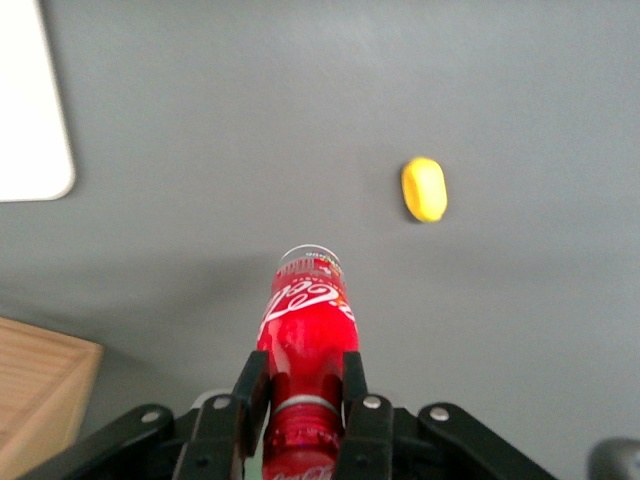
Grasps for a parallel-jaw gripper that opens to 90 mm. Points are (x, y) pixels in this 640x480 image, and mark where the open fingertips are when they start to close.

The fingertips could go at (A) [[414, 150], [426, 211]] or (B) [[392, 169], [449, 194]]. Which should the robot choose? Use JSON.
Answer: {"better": "B", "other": "finger_hits_object"}

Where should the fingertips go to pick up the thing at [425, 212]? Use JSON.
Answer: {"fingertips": [[411, 221], [432, 157]]}

